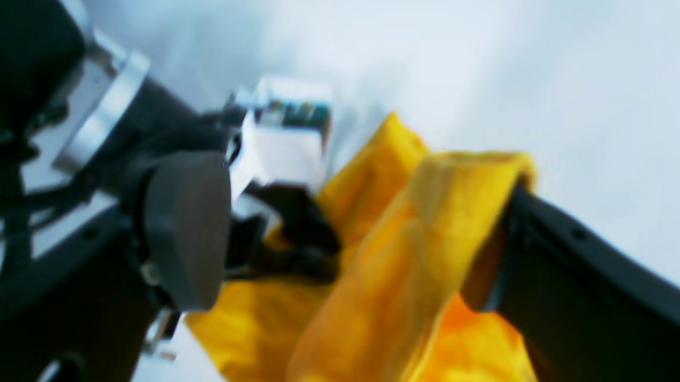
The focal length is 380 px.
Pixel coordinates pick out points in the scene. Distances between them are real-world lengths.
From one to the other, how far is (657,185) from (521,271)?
0.26m

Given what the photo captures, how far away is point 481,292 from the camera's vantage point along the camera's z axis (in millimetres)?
88

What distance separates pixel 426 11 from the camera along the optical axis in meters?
0.30

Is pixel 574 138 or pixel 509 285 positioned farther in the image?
pixel 574 138

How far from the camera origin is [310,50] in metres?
0.30

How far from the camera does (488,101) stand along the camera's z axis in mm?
282

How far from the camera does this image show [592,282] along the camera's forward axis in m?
0.06

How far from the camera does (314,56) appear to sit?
0.995ft

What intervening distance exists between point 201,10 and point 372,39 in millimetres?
152

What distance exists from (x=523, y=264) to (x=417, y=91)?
9.06 inches

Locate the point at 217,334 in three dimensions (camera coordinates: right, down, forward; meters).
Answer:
(-0.080, 0.094, 0.241)

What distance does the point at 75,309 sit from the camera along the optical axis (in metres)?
0.06

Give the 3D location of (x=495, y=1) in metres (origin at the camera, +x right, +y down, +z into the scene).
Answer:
(0.123, -0.150, 0.301)

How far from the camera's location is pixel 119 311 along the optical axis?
7.2cm

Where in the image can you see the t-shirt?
[374, 322]

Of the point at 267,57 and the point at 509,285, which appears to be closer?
the point at 509,285

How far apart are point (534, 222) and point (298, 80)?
25.4 centimetres

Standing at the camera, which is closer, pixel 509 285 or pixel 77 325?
pixel 77 325
